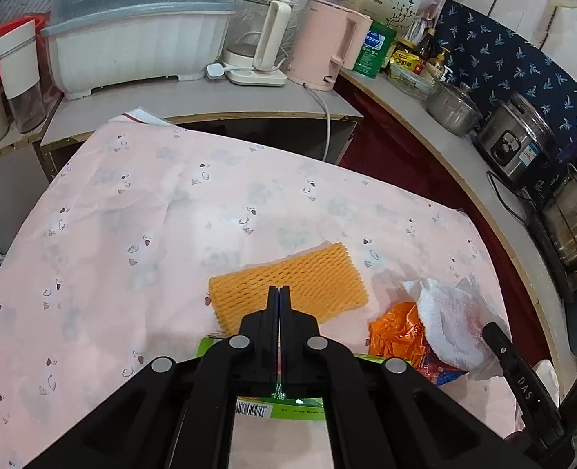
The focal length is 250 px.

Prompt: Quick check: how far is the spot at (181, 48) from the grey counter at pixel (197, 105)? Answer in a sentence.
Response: The distance of the spot at (181, 48) from the grey counter at pixel (197, 105) is about 13.5 centimetres.

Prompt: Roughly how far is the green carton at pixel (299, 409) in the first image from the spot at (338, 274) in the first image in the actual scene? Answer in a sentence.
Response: A straight line from the green carton at pixel (299, 409) in the first image to the spot at (338, 274) in the first image would be 12.1 centimetres long.

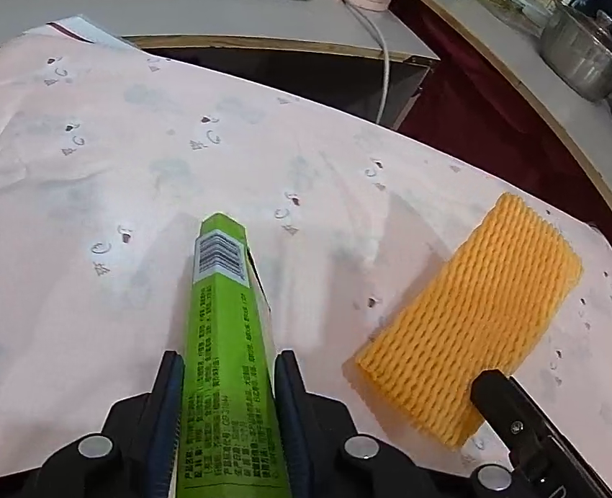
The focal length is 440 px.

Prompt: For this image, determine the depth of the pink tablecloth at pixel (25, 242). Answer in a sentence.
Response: The pink tablecloth at pixel (25, 242) lies at roughly 19.9 centimetres from the camera.

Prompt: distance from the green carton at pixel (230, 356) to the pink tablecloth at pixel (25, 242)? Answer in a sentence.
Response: As the crow flies, the green carton at pixel (230, 356) to the pink tablecloth at pixel (25, 242) is 15.3 centimetres.

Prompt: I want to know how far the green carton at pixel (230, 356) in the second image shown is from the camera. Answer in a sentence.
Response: The green carton at pixel (230, 356) in the second image shown lies at roughly 11.9 centimetres from the camera.

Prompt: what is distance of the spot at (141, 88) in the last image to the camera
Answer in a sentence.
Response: The scene depth at the spot at (141, 88) in the last image is 29.9 centimetres.

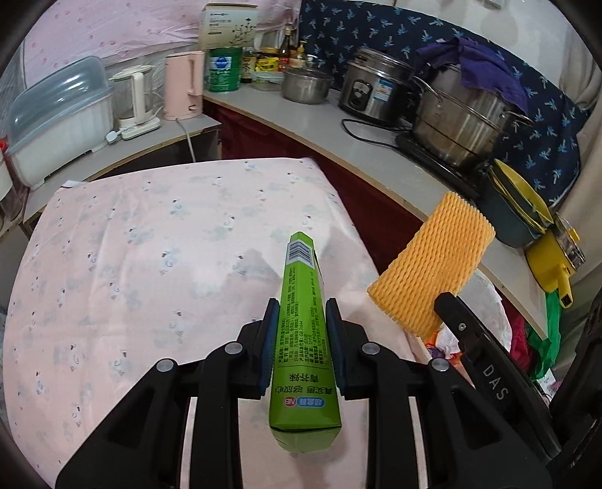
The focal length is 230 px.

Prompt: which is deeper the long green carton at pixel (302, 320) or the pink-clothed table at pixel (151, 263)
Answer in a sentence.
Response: Measured from the camera, the farther of the long green carton at pixel (302, 320) and the pink-clothed table at pixel (151, 263) is the pink-clothed table.

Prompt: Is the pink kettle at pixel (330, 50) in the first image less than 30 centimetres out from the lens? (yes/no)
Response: no

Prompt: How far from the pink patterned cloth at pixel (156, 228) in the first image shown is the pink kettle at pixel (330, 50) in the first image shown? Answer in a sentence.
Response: The pink kettle at pixel (330, 50) in the first image shown and the pink patterned cloth at pixel (156, 228) in the first image shown are 56.4 centimetres apart.

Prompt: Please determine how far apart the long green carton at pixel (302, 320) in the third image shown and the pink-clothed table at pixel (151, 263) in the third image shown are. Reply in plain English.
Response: Straight-line distance, the long green carton at pixel (302, 320) in the third image shown to the pink-clothed table at pixel (151, 263) in the third image shown: 26.1 centimetres.

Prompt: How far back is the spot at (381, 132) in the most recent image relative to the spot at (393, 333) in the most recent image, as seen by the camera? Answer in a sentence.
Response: Along the viewing axis, the spot at (381, 132) in the most recent image lies beyond the spot at (393, 333) in the most recent image by 39.0 centimetres.

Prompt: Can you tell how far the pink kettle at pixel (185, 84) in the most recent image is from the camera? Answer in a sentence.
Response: The range from the camera to the pink kettle at pixel (185, 84) in the most recent image is 53.7 centimetres.

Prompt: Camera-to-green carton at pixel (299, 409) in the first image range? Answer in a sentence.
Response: Seen from the camera, the green carton at pixel (299, 409) in the first image lies at a depth of 14.7 centimetres.

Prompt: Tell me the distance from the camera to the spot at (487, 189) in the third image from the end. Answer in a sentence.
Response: Relative to the camera, the spot at (487, 189) in the third image from the end sits at a depth of 44.2 centimetres.

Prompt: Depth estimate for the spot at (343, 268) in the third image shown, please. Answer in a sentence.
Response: The photo places the spot at (343, 268) in the third image shown at a depth of 31.6 centimetres.

